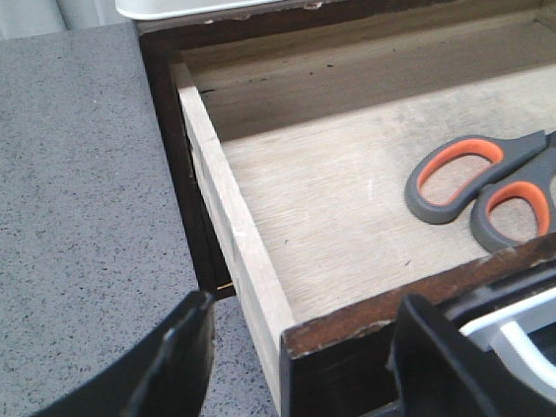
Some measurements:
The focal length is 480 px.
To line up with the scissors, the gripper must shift right.
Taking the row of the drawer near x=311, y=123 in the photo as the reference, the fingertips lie below it.
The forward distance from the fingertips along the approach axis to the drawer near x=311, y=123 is 21.7 cm.
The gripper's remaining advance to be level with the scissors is 18.0 cm.
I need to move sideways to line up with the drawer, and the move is 0.7 cm to the right.
